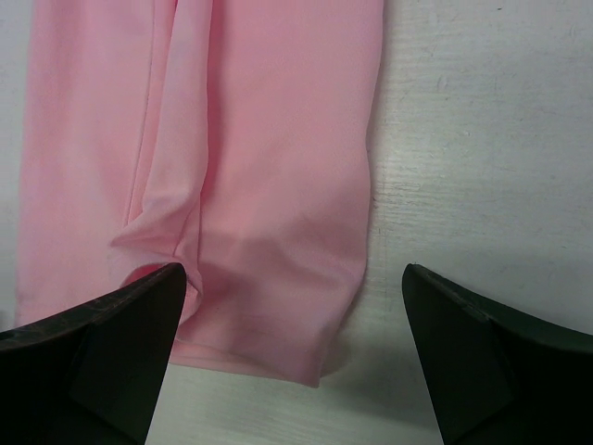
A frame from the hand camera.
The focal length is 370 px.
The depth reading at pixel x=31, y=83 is 228 mm.
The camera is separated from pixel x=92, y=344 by 84 mm.
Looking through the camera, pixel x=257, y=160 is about 167 mm away.
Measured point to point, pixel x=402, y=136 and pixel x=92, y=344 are 131 mm apart.
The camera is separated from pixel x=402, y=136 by 152 mm.
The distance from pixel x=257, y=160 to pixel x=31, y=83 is 172 mm.
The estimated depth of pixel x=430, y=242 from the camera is 146 mm.
